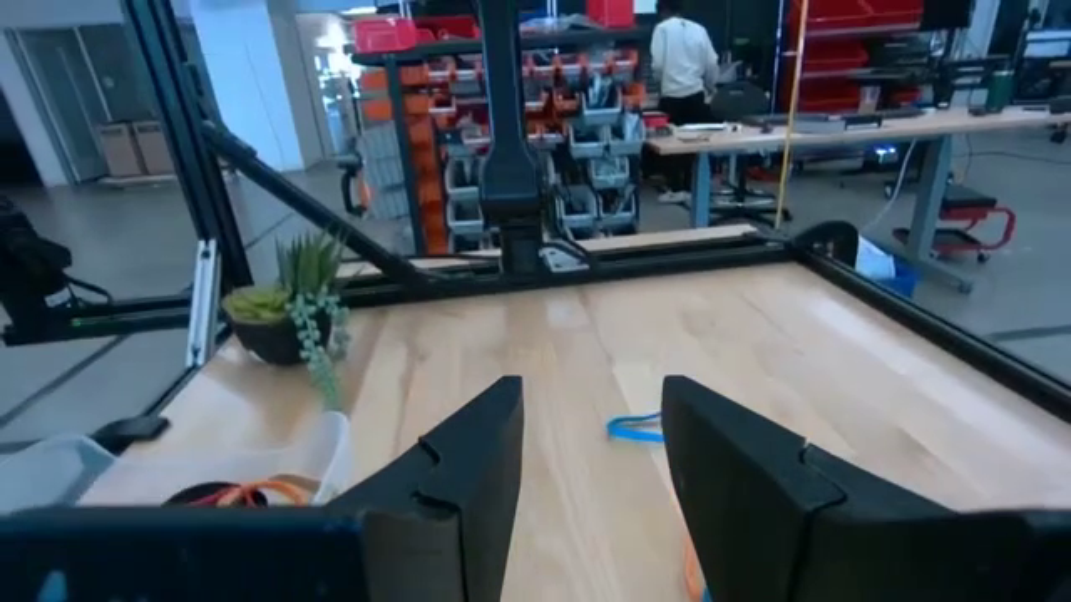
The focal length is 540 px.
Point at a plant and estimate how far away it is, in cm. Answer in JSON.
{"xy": [310, 258], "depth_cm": 54.5}
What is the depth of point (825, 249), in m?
0.704
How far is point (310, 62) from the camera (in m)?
4.731
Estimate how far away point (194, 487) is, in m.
0.327
